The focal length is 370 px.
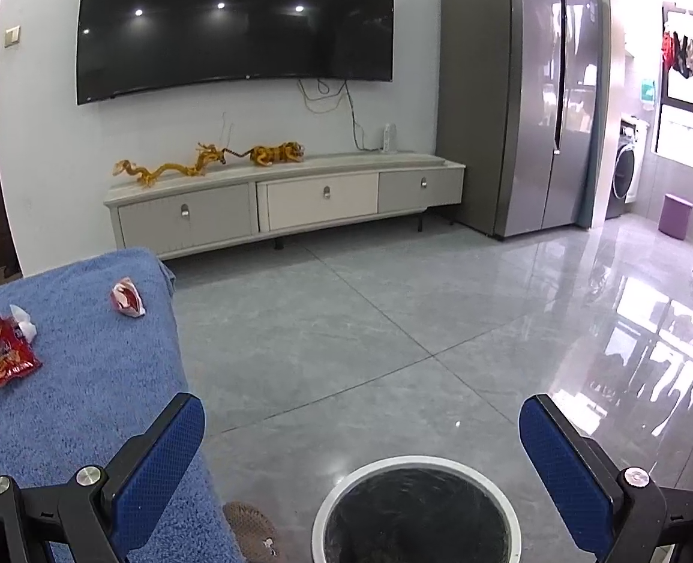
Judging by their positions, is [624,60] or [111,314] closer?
[111,314]

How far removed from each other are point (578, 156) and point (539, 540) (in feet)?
7.360

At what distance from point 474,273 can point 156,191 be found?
137.5 cm

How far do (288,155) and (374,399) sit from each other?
1194 mm

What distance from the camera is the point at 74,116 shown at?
3.843 ft

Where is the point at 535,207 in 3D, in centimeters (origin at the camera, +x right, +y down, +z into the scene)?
(108.8, -43.5, 191.5)

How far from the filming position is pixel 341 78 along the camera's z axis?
165.1 cm

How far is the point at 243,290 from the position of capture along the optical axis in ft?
4.611

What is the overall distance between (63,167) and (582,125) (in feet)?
9.461

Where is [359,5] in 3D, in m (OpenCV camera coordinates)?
(0.050, -1.404, 1.497)

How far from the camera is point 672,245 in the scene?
2158 millimetres

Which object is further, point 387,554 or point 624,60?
point 624,60

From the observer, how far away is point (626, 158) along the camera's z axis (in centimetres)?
237.7

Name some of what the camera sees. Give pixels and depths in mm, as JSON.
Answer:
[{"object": "bin", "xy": [417, 538], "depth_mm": 473}, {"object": "lone wrapper", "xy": [127, 298], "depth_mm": 373}]

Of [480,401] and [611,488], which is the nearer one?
[611,488]

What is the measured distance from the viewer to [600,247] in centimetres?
195.3

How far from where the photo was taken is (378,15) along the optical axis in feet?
5.124

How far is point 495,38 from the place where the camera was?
1.516 metres
